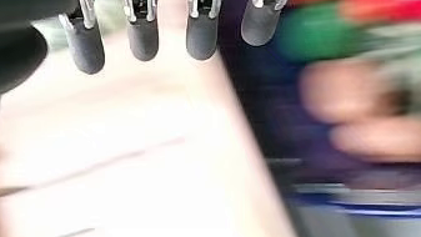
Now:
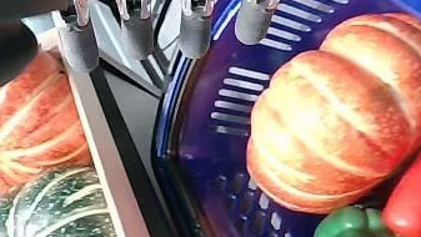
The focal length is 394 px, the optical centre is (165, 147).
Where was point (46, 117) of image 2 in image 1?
out of view
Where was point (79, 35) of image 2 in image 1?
on the gripper
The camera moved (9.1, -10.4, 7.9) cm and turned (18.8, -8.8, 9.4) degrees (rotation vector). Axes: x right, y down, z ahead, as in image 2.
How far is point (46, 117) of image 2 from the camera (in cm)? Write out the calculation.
In image 1: out of view, so can't triangulate
Depth ~ 50.1 cm
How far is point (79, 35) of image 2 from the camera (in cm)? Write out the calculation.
In image 1: it moves with the camera, so can't triangulate
Depth ~ 15.9 cm
